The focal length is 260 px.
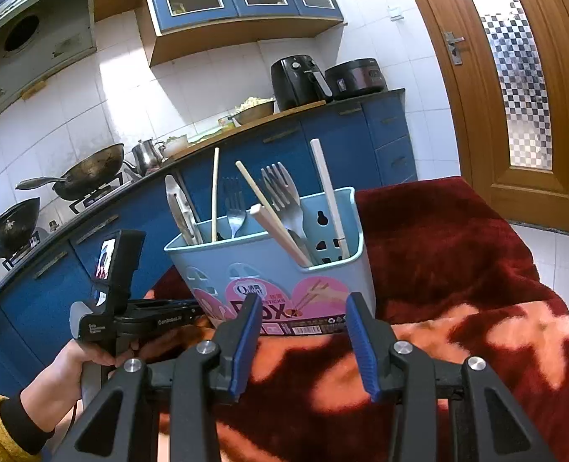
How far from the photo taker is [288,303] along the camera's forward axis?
8.31 inches

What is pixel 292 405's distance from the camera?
0.521 ft

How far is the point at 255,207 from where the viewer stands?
0.488 feet

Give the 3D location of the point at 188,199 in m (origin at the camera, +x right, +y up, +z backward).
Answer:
(-0.282, 0.091, -0.708)

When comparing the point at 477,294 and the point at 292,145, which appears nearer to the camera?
the point at 477,294

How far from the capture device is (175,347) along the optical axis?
260mm

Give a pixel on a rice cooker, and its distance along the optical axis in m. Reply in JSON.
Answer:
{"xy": [355, 76], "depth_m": 1.117}

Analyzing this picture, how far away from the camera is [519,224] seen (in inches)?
37.09

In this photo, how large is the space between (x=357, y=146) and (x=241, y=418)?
1097mm

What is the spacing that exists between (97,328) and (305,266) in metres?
0.19

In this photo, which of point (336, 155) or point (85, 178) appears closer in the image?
point (85, 178)

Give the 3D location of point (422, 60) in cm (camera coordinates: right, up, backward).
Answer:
(70.5, 90.8, -97.4)

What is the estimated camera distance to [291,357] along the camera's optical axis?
0.669 ft

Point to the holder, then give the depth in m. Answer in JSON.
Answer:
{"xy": [276, 278], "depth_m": 0.202}

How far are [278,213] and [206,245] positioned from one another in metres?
0.07

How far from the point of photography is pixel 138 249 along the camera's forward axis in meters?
0.22

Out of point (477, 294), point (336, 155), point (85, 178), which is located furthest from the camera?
point (336, 155)

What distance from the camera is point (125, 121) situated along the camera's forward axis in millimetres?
938

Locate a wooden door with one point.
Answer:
(522, 83)

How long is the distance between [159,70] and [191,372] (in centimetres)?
136.0
